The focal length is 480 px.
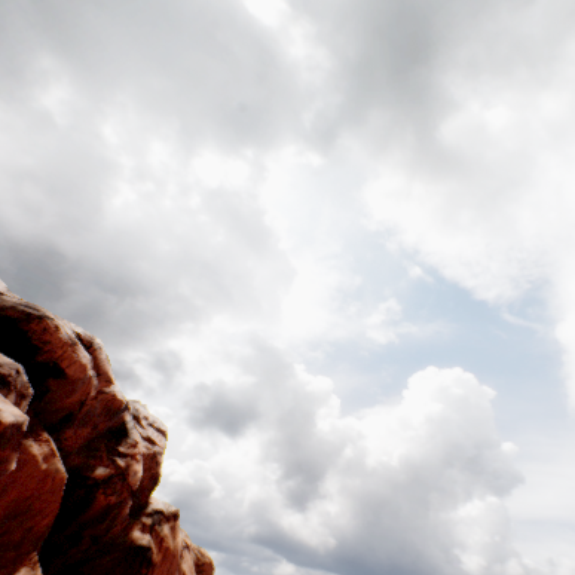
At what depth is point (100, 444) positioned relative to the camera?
46.7ft

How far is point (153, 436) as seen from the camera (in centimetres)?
1783

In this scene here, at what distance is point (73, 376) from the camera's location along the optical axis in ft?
39.0

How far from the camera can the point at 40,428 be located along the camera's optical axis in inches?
412

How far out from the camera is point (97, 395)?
13.4 m

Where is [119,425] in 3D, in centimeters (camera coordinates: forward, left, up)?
(1545, 538, -463)

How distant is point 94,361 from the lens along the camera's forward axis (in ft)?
43.0

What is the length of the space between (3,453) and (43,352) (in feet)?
12.5

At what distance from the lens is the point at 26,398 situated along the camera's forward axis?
31.1 ft

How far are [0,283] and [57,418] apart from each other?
11.9ft

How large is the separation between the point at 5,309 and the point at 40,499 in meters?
4.18

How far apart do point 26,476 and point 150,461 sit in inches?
289

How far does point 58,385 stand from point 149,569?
690 cm

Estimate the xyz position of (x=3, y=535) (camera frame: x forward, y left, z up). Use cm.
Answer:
(943, 563, -504)

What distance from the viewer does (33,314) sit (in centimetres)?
1133

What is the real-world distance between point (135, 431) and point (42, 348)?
6.33 m

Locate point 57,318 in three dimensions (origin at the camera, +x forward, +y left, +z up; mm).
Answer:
(12221, 5599, -914)

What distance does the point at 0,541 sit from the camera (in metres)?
9.37
